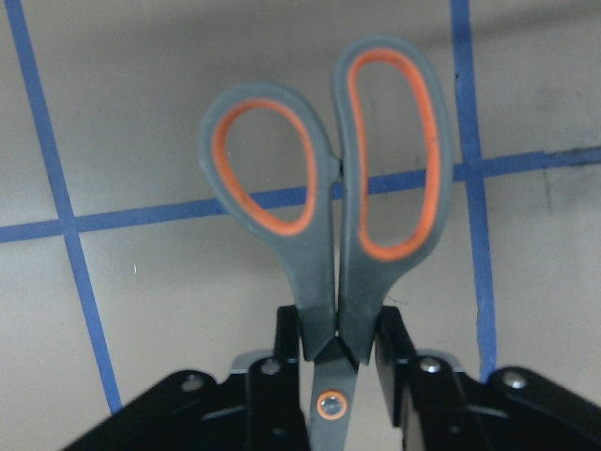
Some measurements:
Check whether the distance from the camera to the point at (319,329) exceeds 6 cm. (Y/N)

Y

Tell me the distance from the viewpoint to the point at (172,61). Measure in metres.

I'd estimate 0.249 m.

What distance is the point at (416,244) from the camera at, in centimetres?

Depth: 14.5 cm.

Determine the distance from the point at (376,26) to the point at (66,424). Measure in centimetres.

Just about 31.6 cm.

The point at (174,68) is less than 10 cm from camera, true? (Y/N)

N

